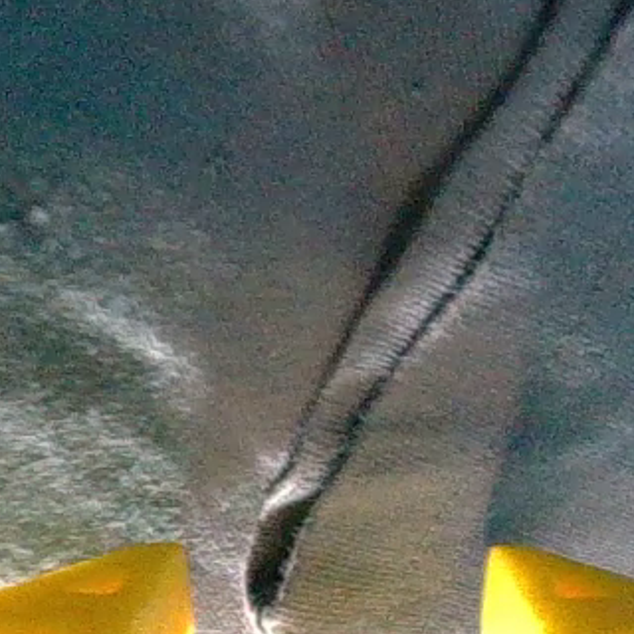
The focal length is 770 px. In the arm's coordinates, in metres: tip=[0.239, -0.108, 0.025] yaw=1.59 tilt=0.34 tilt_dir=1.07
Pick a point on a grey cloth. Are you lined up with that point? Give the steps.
Grey cloth: at (440, 183)
Going straight down, the gripper lands at: (301, 483)
Error right in the picture ≈ 0.018 m
Error up in the picture ≈ 0.043 m
Picture right, in the arm's axes = (cos(yaw), sin(yaw)) = (cos(1.59), sin(1.59)) = (-0.019, 1.000)
Picture up, in the arm's axes = (-sin(yaw), cos(yaw)) = (-1.000, -0.019)
Move = error right * picture right + error up * picture up = 0.018 * (-0.019, 1.000) + 0.043 * (-1.000, -0.019) = (-0.043, 0.017) m
Target = tip + move = (0.239, -0.108) + (-0.043, 0.017) = (0.196, -0.091) m
Distance to move = sqrt((-0.043)^2 + 0.017^2) = 0.046 m
Lined up (within 0.02 m)? 0.046 >= 0.02, so no
